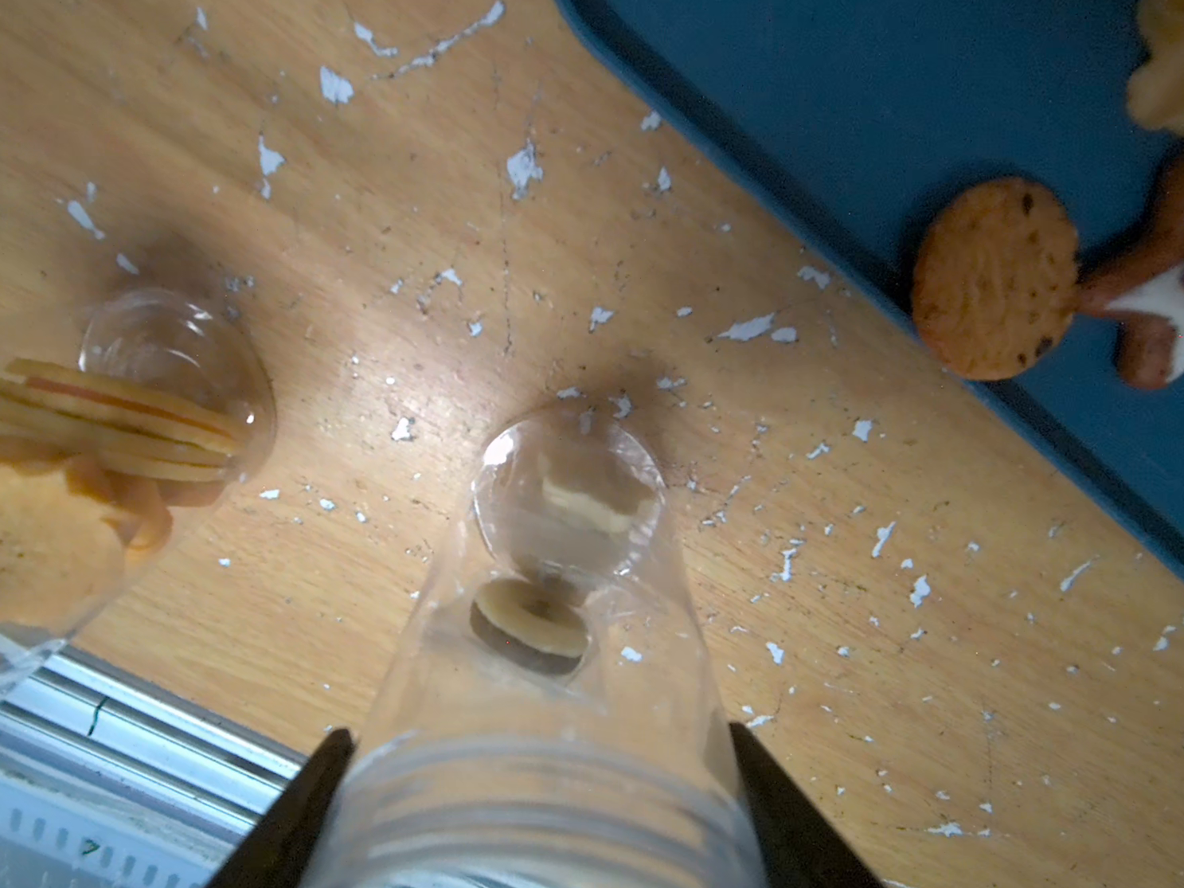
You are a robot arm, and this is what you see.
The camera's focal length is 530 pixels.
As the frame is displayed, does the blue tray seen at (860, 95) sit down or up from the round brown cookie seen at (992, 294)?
up
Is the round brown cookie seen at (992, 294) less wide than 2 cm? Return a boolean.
false
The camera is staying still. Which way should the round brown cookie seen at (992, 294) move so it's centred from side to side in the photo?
left
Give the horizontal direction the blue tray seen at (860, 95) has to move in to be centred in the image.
left
